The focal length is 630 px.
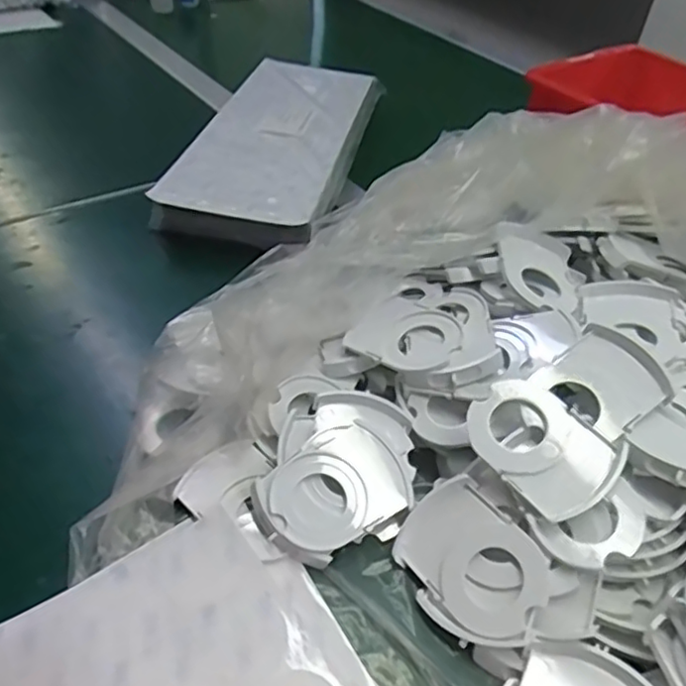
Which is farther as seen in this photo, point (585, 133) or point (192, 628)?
point (585, 133)

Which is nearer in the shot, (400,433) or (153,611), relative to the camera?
(153,611)

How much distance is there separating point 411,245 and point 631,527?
0.20 meters

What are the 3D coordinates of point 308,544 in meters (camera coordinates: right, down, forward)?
(-0.018, 0.106, 0.334)

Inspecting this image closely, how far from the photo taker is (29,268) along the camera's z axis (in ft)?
1.67

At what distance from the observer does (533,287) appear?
419 millimetres

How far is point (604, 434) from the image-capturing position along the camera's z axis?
0.34 metres

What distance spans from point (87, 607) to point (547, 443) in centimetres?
24.6

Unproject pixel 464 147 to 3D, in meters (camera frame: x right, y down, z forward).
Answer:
(0.089, -0.143, 0.463)

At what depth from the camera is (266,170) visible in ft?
1.85

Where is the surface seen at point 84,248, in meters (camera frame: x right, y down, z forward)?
(-0.210, -0.077, 0.514)

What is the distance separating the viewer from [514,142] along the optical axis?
0.47m

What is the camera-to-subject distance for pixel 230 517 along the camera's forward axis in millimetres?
351

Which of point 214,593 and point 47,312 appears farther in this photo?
point 47,312

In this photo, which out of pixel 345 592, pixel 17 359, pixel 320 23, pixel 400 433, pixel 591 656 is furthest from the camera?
pixel 320 23

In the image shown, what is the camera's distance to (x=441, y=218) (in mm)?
454

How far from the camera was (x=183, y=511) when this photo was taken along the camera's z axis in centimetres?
35.4

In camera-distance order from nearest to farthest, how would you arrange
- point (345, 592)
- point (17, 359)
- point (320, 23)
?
point (345, 592) → point (17, 359) → point (320, 23)

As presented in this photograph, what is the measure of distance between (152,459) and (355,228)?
0.20 metres

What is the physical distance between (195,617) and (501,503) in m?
0.17

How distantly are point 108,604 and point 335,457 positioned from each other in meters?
0.14

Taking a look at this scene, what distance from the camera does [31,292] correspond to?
48.5cm

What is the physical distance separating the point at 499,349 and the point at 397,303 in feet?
0.27
